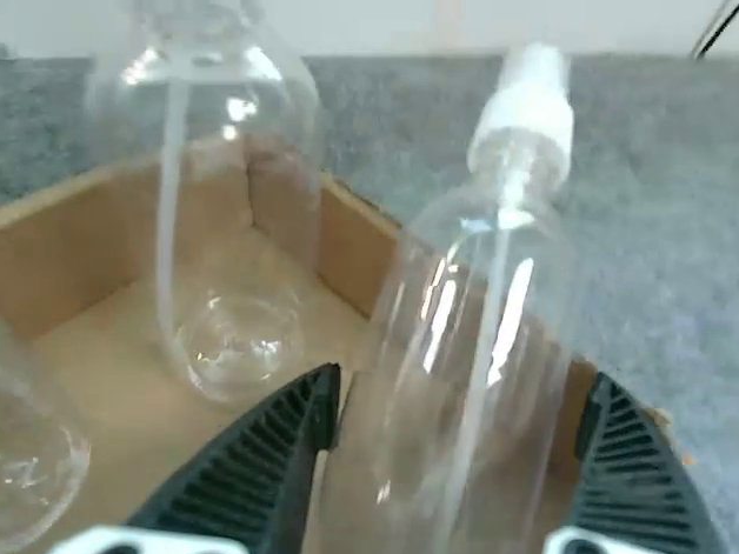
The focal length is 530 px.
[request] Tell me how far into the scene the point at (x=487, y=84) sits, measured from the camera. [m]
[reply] 0.28
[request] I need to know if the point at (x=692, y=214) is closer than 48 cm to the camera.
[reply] Yep
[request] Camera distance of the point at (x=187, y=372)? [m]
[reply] 0.15
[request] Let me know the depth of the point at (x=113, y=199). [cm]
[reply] 15
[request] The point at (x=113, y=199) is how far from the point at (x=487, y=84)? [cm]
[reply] 20
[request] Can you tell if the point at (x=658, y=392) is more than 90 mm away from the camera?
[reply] Yep
